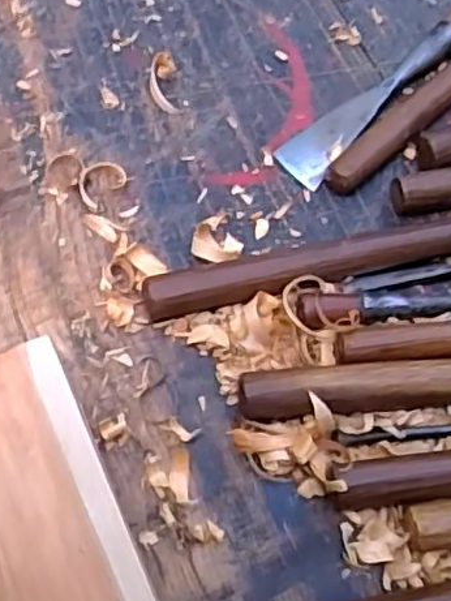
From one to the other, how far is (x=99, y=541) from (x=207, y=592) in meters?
0.049

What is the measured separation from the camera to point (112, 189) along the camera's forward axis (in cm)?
33.7

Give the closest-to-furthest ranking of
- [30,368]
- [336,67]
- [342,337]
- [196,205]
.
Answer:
[30,368] < [342,337] < [196,205] < [336,67]

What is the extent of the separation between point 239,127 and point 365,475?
167 millimetres

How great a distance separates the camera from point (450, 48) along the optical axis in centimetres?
36.9

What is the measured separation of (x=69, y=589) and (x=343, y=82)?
25.8cm

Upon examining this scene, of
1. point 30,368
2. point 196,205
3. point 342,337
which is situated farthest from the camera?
point 196,205

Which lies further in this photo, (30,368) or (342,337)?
(342,337)

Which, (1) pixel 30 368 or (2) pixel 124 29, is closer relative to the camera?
(1) pixel 30 368

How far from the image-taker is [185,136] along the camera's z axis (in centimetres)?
35.2

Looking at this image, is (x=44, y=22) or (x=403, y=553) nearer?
(x=403, y=553)

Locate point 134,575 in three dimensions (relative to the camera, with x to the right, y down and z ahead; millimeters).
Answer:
(-31, 92, 257)

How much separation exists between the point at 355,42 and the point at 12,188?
18.5 cm

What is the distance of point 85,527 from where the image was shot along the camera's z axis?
0.258 meters

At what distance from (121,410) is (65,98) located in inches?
6.07

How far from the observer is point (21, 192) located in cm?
33.5

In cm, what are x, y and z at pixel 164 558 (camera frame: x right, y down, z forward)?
(-2.3, 9.5, 28.4)

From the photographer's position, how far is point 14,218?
1.081ft

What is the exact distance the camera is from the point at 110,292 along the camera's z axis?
319 mm

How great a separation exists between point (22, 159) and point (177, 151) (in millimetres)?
72

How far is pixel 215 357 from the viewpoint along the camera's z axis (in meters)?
0.313

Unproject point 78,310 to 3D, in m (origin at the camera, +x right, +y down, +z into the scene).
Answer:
(-0.062, 0.004, 0.317)

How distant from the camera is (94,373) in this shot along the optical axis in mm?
307
